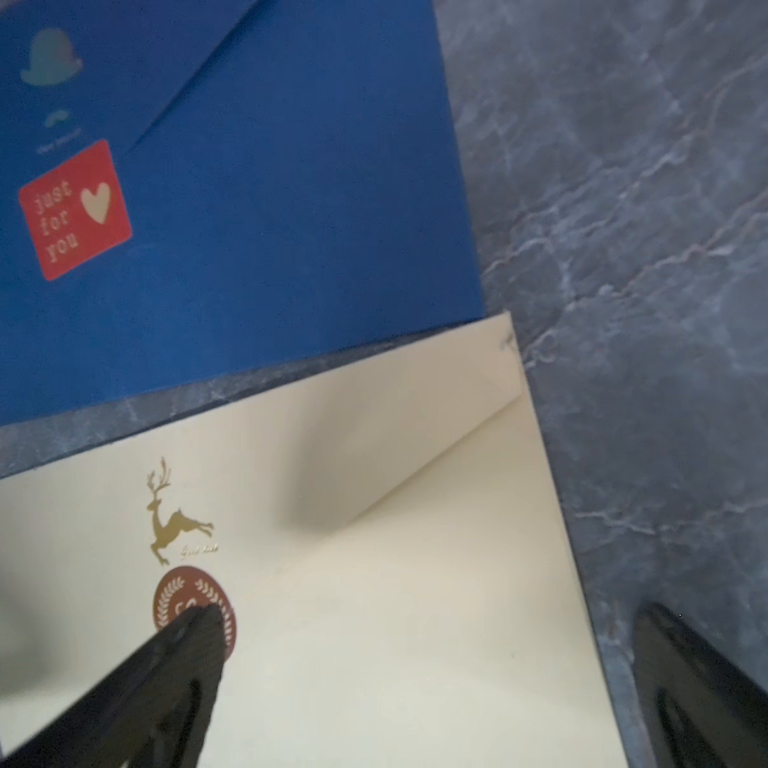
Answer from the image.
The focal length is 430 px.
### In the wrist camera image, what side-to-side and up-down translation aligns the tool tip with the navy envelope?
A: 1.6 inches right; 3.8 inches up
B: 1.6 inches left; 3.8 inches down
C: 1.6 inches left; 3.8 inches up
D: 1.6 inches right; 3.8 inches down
C

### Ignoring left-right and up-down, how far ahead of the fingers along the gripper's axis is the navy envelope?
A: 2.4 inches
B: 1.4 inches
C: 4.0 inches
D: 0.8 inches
A

